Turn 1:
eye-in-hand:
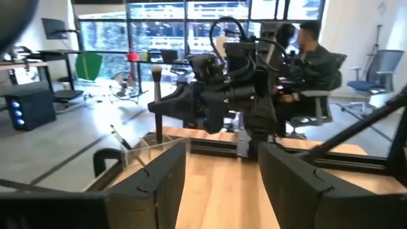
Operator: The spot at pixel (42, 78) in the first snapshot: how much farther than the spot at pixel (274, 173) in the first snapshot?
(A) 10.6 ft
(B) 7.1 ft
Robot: A
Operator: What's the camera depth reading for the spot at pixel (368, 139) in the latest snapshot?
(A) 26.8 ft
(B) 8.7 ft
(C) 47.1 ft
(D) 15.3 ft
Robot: B
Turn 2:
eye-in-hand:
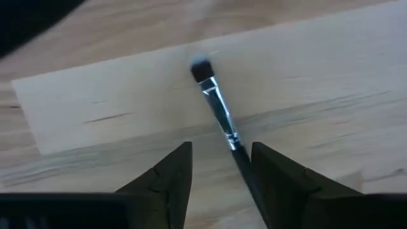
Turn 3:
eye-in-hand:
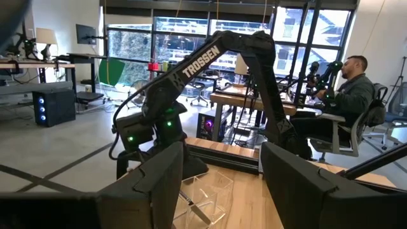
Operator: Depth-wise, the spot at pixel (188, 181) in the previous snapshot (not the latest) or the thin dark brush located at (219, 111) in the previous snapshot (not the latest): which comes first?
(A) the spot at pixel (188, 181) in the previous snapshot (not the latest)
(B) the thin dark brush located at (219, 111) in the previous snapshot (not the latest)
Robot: A
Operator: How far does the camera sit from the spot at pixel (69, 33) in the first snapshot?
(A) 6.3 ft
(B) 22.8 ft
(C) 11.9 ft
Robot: C
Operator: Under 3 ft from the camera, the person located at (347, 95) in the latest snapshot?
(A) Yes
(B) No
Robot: B
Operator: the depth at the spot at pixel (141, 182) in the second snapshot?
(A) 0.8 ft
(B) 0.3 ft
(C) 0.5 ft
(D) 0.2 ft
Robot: D
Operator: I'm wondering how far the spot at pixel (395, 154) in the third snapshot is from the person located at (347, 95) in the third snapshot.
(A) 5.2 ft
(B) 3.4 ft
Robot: A
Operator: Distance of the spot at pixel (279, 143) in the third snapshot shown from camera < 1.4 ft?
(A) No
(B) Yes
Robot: A
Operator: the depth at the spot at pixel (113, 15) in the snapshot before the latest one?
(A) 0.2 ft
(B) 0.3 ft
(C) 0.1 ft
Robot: B
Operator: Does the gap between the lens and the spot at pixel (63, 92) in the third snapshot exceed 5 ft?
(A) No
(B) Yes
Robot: B
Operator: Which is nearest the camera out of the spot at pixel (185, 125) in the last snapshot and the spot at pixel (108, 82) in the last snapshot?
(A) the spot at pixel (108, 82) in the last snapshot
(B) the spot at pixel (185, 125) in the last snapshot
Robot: B
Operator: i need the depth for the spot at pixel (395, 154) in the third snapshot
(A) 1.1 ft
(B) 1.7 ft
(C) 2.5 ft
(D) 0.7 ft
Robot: B
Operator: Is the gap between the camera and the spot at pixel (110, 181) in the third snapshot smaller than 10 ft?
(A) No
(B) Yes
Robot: B
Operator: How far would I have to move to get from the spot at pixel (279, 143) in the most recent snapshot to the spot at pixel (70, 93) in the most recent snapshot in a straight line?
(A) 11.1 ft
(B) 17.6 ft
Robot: A
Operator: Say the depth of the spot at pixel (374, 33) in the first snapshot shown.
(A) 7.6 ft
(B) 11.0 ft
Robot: B
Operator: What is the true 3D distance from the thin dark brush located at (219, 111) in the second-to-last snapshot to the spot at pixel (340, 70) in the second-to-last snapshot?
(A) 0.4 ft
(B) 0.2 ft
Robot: B
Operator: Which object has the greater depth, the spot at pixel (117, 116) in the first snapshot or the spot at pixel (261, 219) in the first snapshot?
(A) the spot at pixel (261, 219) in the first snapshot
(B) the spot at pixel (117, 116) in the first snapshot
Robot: B
